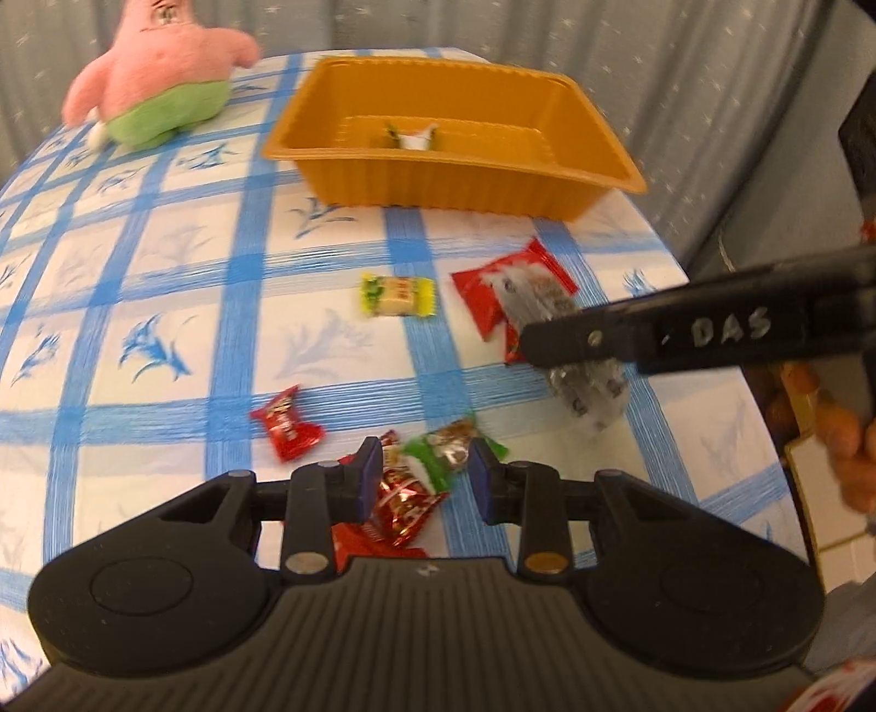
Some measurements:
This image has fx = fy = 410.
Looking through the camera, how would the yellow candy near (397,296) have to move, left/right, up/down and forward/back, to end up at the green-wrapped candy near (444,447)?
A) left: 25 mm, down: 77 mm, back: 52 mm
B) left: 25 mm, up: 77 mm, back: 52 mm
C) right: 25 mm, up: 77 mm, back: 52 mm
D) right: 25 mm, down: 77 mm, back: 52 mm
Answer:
D
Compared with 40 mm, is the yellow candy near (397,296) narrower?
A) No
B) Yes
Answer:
B
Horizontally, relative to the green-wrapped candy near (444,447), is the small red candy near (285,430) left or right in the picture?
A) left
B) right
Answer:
A
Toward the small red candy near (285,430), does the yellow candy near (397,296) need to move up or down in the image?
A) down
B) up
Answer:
A
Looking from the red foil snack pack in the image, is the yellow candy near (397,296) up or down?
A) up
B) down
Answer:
A
